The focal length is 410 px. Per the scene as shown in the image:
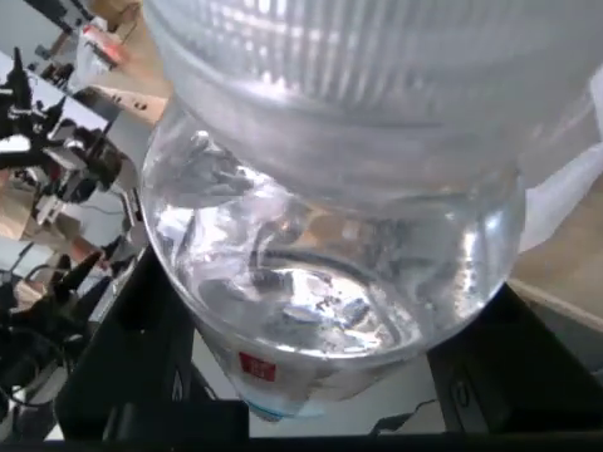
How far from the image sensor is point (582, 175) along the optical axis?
459 mm

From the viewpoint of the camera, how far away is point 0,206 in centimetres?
325.1

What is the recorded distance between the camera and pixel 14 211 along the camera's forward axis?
10.959 feet

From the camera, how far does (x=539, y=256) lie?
1.697 feet

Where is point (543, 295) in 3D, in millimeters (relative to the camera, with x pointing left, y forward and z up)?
(-277, 496, -80)

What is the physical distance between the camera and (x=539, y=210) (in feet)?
1.510

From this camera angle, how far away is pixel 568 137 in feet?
1.656

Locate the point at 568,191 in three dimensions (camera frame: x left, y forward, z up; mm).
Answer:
(-286, 466, 38)

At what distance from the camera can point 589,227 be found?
0.497 meters

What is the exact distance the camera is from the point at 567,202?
1.585 ft

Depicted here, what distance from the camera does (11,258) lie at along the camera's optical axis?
436.3 cm

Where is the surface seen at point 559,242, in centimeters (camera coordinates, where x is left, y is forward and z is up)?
(-30.3, 51.1, -2.0)
